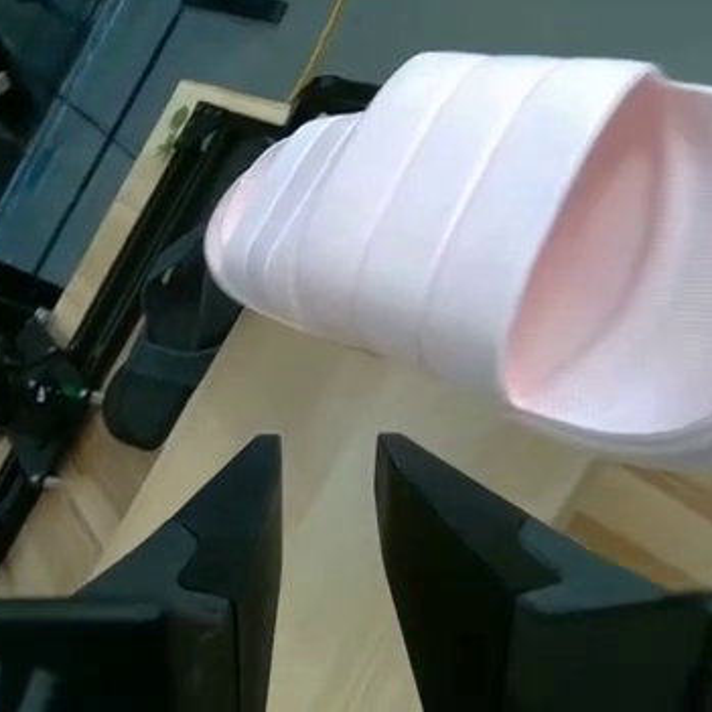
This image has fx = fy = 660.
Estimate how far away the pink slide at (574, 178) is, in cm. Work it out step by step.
Physical size ≈ 8.9 cm
Edge pixels: (488, 394), (621, 61)
Size in the image = √((621 − 488)² + (394 − 61)²) = 359 px
Distance = focal length × physical size / size in the image = 660 × 8.9 / 359 = 16.4 cm
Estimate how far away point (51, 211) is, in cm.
312.5
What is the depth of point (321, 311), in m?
0.20
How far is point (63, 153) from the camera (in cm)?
324.1
